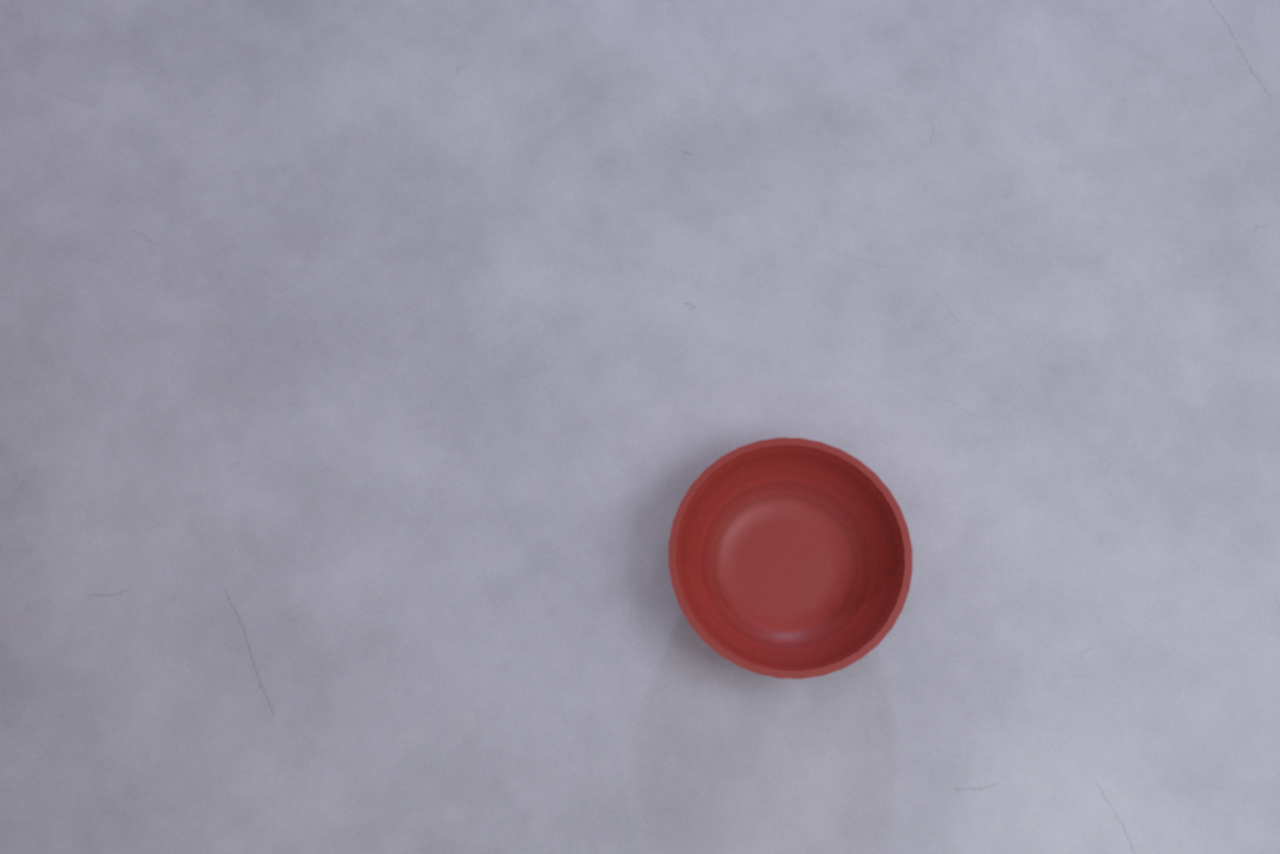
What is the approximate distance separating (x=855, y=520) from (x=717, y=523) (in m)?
0.055

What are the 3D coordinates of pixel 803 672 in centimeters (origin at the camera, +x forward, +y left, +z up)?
(56.8, -6.2, -9.3)

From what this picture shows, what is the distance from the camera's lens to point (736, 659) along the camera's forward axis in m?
0.569

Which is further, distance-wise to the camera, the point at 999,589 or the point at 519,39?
the point at 519,39

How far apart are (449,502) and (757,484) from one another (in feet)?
0.412

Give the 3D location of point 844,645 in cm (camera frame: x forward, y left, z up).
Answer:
(58.1, -7.9, -8.4)

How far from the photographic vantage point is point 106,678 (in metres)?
0.596

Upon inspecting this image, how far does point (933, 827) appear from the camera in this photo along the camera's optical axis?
581mm

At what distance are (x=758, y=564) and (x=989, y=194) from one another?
0.631 feet

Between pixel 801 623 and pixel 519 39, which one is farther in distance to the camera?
pixel 519 39

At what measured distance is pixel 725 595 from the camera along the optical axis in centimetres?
59.9

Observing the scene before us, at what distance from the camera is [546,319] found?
63.5cm

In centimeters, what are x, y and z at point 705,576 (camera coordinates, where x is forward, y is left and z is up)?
(59.6, -2.6, -5.9)

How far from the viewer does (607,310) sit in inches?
25.03

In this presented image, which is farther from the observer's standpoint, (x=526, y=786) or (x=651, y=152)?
(x=651, y=152)

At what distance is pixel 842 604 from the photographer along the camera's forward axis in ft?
1.960

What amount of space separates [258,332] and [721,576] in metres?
0.220

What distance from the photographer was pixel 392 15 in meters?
0.672

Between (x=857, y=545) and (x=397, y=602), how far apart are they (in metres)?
0.186

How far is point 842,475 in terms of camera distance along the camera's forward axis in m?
0.596

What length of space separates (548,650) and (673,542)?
6.9 cm
